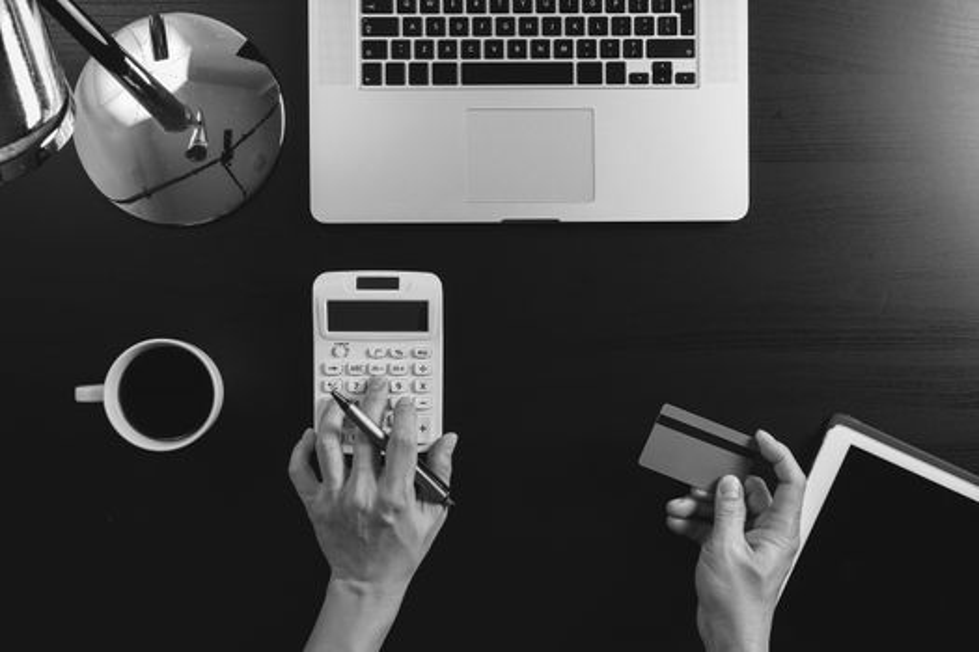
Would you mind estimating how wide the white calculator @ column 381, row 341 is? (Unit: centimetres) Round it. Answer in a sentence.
The real-world width of the white calculator @ column 381, row 341 is close to 12cm.
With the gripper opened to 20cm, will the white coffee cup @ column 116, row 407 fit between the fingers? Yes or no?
yes
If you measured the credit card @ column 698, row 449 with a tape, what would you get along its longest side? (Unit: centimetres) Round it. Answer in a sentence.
Measured along its longest side, the credit card @ column 698, row 449 is about 9cm.
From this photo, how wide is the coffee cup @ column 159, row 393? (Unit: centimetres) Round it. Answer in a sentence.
A gripper closing on the coffee cup @ column 159, row 393 needs an opening of about 9cm.
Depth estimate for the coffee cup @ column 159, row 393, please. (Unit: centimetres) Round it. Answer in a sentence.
The photo places the coffee cup @ column 159, row 393 at a depth of 95cm.
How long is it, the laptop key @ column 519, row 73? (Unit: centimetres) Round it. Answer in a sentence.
The physical length of the laptop key @ column 519, row 73 comes to roughly 9cm.
